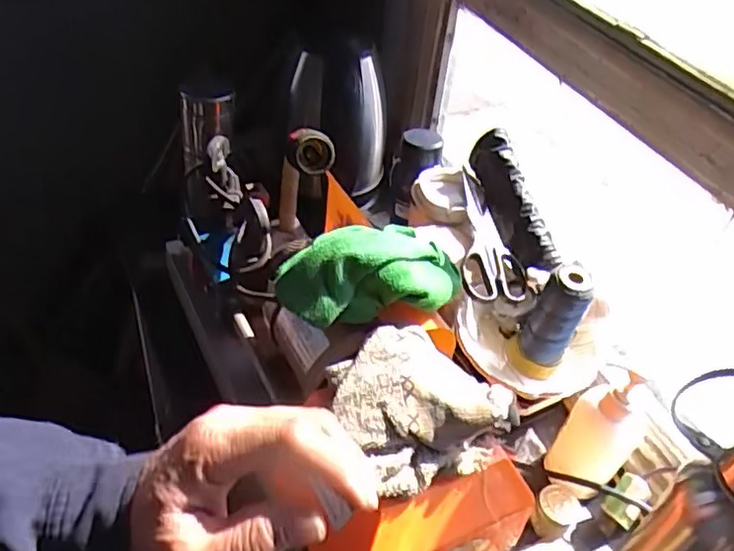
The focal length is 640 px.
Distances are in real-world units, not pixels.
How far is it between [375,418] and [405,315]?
9.6 cm

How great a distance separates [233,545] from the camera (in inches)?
11.07

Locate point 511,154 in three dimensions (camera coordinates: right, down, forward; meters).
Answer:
(0.155, -0.129, 0.683)

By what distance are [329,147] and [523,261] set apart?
24.2 centimetres

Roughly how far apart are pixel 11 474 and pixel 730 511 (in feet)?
1.35

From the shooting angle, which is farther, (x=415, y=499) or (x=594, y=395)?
(x=594, y=395)

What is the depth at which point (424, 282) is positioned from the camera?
48.8cm

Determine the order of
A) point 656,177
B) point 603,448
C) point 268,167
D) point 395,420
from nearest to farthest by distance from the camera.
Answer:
point 395,420 < point 603,448 < point 656,177 < point 268,167

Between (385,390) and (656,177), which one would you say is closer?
(385,390)

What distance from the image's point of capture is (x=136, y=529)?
0.29 m

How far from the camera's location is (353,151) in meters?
0.70

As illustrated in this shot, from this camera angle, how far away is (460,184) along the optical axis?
70.8 centimetres

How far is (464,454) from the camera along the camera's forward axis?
428 millimetres

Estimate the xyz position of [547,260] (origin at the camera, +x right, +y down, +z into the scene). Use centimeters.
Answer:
(18.2, -1.5, 64.6)

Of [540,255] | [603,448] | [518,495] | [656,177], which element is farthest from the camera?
[656,177]

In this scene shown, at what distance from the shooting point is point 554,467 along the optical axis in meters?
0.59

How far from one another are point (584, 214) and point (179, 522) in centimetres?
62.4

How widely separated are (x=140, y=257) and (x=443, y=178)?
372 millimetres

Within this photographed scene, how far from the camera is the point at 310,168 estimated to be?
22.58 inches

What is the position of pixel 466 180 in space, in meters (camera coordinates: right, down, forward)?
(0.110, -0.105, 0.706)

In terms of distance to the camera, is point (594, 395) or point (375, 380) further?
point (594, 395)

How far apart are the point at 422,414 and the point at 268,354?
217mm

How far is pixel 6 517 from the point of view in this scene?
11.99 inches
